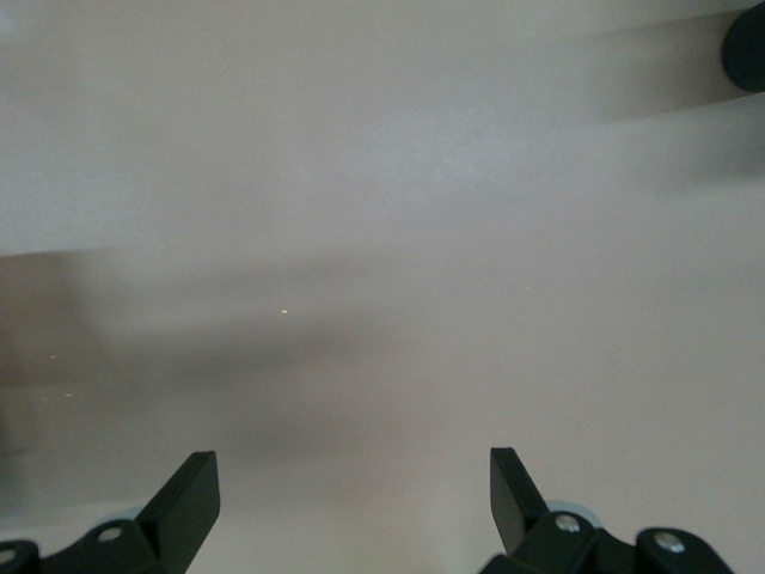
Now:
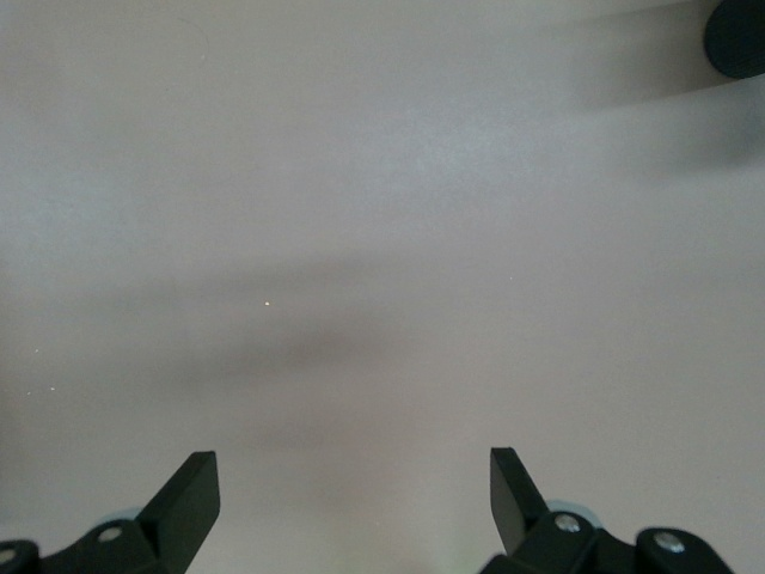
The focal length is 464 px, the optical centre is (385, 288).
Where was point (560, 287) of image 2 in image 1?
[575, 296]
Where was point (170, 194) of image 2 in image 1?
[189, 201]
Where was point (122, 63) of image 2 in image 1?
[144, 71]
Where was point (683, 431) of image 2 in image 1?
[694, 439]
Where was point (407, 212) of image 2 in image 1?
[425, 221]
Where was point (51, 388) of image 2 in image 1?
[68, 392]
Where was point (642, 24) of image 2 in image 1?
[660, 38]
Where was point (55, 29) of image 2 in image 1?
[79, 36]
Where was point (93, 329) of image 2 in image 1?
[111, 334]
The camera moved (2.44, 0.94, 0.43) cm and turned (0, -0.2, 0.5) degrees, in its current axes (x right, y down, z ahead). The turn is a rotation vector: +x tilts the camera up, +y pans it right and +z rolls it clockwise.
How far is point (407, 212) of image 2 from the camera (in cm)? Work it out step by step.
Same point in image 1: (425, 221)
Lens distortion: small
With the camera's turn undone = (425, 221) rotated by (0, 0.2, -0.5) degrees = (426, 221)
Parallax in x = 426 - 407 = 19 px
Pixels from centre = 426 - 385 = 41 px
Depth = (focal length * move right - pixels from centre * move ahead) / parallax = (464 * 2.44 - 41 * 0.43) / 19 = (1132.16 - 17.63) / 19 = 1114.53 / 19 = 58.7 cm
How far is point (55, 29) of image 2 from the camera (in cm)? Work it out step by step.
Same point in image 1: (79, 36)
Lens distortion: small
With the camera's turn undone = (79, 36) rotated by (0, 0.2, -0.5) degrees = (79, 39)
Parallax in x = 79 - 55 = 24 px
Pixels from centre = 79 - 385 = -306 px
Depth = (focal length * move right - pixels from centre * move ahead) / parallax = (464 * 2.44 - (-306) * 0.43) / 24 = (1132.16 - (-131.58)) / 24 = 1263.74 / 24 = 52.7 cm
